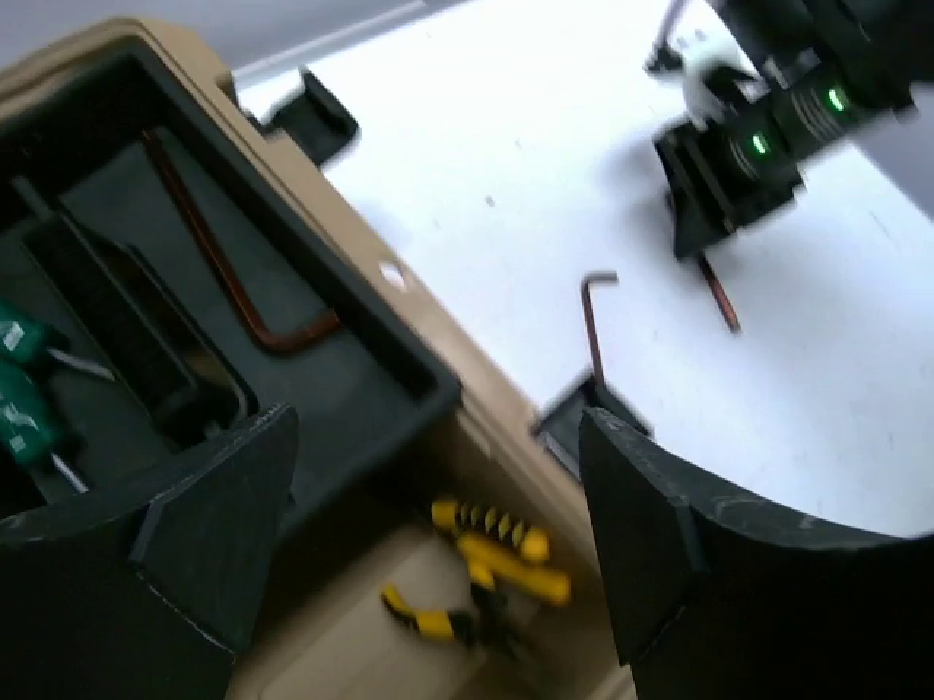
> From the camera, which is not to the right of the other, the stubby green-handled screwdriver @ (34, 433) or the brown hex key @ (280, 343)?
The stubby green-handled screwdriver.
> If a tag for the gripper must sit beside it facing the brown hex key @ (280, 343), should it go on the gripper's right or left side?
Left.
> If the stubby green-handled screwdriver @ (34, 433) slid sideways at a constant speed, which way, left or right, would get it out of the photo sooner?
Left.
